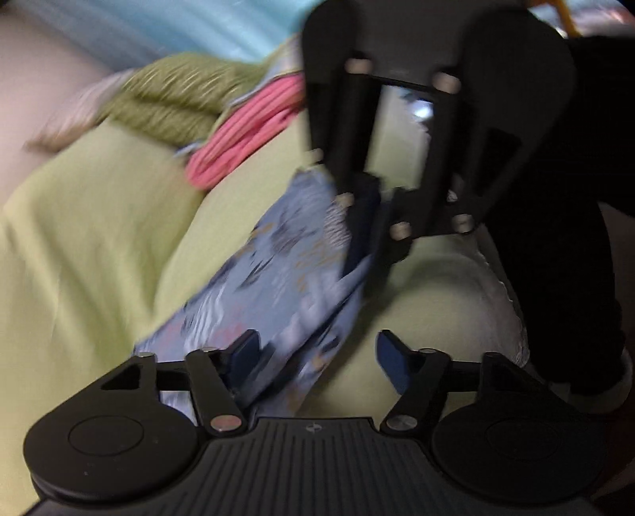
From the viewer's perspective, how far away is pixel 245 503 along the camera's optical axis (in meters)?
0.04

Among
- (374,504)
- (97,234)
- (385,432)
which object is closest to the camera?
(374,504)

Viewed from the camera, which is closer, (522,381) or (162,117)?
(522,381)

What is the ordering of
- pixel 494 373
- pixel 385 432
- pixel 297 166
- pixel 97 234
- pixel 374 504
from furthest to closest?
pixel 97 234 > pixel 297 166 > pixel 494 373 > pixel 385 432 > pixel 374 504

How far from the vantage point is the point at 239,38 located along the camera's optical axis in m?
0.89

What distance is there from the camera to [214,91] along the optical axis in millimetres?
632

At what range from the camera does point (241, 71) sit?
683 millimetres

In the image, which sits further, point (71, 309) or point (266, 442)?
point (71, 309)

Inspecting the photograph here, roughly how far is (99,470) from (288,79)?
65.9 cm

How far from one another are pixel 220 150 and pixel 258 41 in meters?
0.65

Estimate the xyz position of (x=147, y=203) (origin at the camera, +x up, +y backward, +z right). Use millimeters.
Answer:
(159, -625, -406)

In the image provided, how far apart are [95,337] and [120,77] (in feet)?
2.89

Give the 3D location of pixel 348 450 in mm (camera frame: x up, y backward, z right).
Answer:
(-37, -53, 6)

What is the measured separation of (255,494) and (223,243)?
0.46m

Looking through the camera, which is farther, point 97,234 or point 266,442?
point 97,234

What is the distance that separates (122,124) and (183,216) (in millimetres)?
347

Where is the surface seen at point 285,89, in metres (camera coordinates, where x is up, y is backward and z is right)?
(0.374, -0.539, -0.064)

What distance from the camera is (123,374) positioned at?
0.08m

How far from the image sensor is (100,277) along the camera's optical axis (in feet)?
1.68

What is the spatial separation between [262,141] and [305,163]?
27.0cm

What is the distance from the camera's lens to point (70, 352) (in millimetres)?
405

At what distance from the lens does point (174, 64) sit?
23.71 inches

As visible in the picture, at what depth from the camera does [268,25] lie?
0.86m
